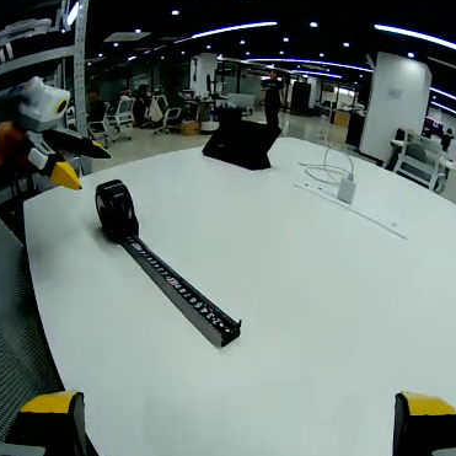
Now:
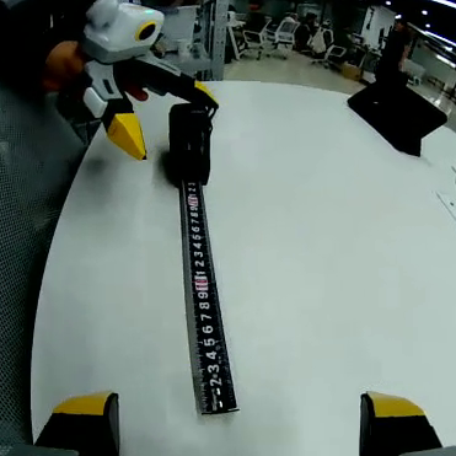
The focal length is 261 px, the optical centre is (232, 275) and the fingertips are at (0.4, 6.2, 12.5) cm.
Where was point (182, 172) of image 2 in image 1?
[119, 232]
